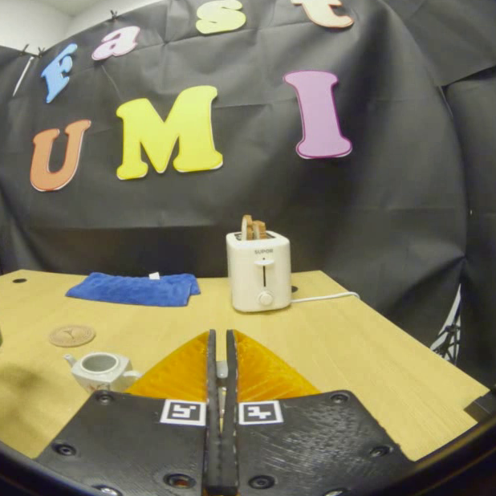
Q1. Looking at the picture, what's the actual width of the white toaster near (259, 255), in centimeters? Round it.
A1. 13 cm.

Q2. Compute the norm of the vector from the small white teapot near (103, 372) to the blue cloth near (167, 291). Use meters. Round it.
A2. 0.44 m.

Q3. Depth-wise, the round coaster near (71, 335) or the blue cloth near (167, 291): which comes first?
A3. The round coaster.

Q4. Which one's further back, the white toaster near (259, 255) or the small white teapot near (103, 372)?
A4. The white toaster.

